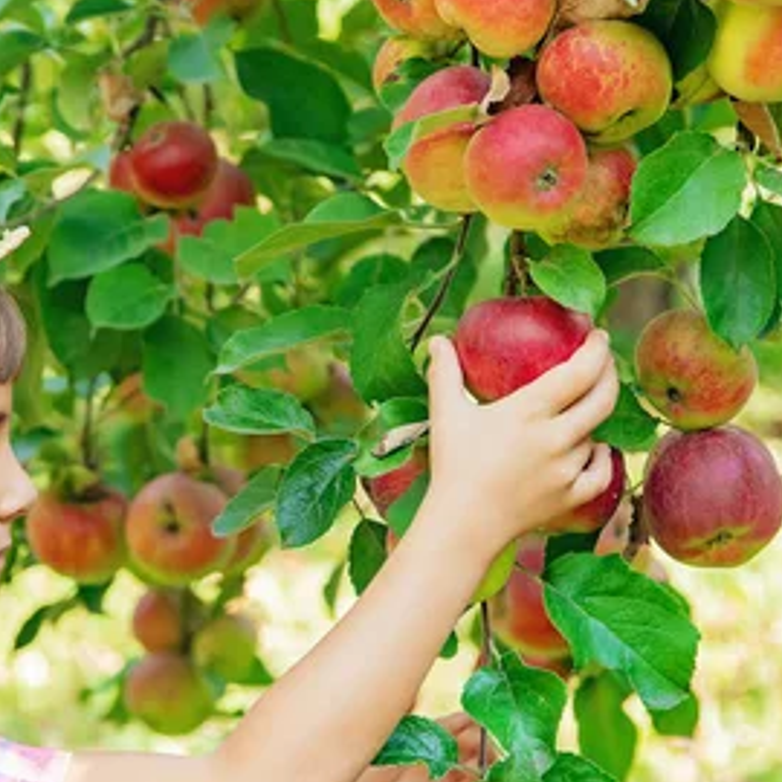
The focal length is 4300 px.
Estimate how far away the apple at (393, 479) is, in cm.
222.4
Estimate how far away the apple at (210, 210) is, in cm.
270.1
